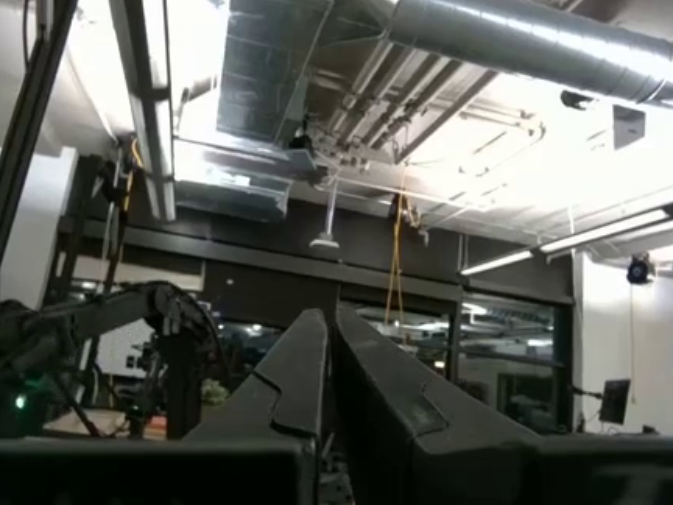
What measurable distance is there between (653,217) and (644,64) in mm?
2194

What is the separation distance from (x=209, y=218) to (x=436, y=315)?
8.452ft

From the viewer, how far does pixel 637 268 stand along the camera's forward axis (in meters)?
5.352

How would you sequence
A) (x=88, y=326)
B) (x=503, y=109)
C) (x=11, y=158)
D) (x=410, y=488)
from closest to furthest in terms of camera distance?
(x=410, y=488) < (x=88, y=326) < (x=11, y=158) < (x=503, y=109)

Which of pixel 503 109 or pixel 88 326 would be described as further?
pixel 503 109

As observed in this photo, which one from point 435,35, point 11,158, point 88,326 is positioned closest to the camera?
point 88,326

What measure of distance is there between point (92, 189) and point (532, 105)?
12.434 feet

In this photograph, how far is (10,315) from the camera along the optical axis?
478 mm

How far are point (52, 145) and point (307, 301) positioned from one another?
2.847 m

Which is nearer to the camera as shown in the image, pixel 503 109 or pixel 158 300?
pixel 158 300

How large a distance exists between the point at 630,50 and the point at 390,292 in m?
3.300

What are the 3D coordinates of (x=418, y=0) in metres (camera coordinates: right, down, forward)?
(0.348, -1.092, 2.238)

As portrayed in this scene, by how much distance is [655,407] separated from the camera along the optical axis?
5.058 metres

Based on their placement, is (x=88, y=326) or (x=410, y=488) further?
(x=88, y=326)

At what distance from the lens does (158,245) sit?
505.3 centimetres

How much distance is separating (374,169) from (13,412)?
4.282m

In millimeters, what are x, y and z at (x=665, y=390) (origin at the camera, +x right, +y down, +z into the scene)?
(3115, 1312, 5092)

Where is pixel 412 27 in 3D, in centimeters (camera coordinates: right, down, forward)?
(33.4, -101.8, 233.1)

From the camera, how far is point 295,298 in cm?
522.3

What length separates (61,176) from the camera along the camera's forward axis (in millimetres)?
4382

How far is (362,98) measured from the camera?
3706 mm

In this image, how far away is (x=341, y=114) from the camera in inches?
155.34

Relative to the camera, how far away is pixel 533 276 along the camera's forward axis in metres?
5.654
